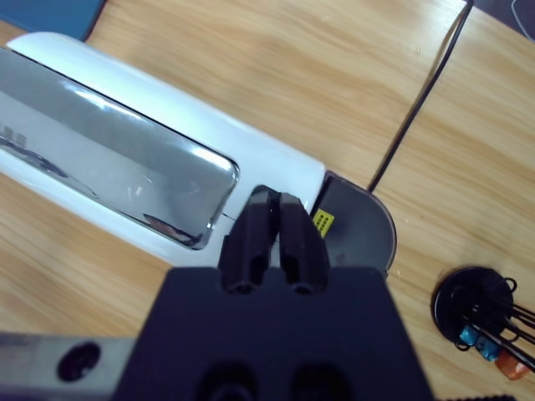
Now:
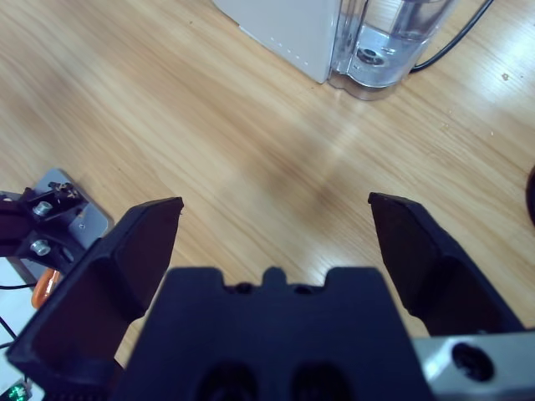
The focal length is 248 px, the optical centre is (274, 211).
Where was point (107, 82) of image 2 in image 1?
[86, 274]
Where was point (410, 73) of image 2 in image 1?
hidden
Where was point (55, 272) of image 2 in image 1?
out of view
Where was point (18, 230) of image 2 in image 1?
out of view
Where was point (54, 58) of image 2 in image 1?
[27, 256]
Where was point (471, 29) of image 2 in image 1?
[378, 182]
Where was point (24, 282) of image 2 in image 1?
out of view
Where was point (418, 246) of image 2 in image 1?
on the gripper
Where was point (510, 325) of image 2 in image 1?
on the gripper
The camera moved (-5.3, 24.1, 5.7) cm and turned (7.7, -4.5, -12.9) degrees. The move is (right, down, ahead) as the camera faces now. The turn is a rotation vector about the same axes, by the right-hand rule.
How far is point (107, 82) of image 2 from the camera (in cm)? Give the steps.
Same point in image 1: (86, 274)
Lens distortion: small
Corrected for the turn = (86, 274) rotated by (-7.7, 4.5, 12.9) degrees = (97, 265)
Disparity in y = 265 - 82 = 183 px
Pixels from centre = 265 - 211 = 54 px
Depth = (focal length · move down - pixels from centre · move ahead) / disparity = (248 · 24.1 - 54 · 5.7) / 183 = (5976.8 - 307.8) / 183 = 5669 / 183 = 31.0 cm
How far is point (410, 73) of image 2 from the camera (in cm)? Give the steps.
Same point in image 1: hidden, so can't triangulate
Estimated depth ≈ 26.6 cm
